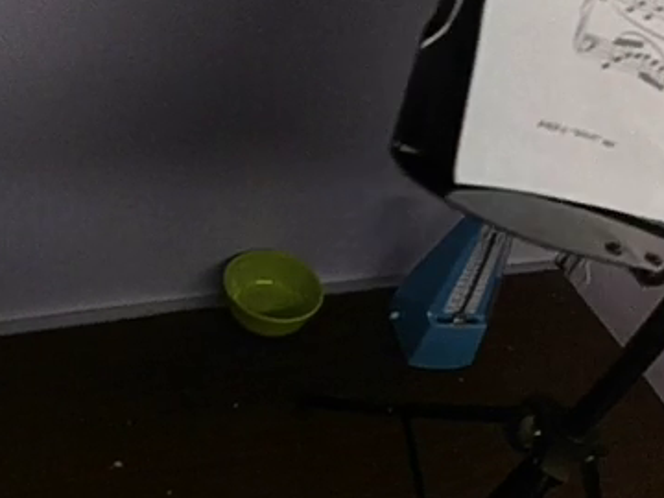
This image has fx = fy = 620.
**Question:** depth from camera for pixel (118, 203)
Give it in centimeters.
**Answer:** approx. 60.2 centimeters

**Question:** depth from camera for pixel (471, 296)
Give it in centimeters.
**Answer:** approx. 69.4 centimeters

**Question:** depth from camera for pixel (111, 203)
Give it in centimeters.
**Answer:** approx. 59.8 centimeters

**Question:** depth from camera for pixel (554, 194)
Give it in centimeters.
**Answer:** approx. 15.1 centimeters

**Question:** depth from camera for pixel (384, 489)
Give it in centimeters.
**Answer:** approx. 58.5 centimeters

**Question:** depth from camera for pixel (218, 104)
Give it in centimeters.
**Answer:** approx. 58.4 centimeters

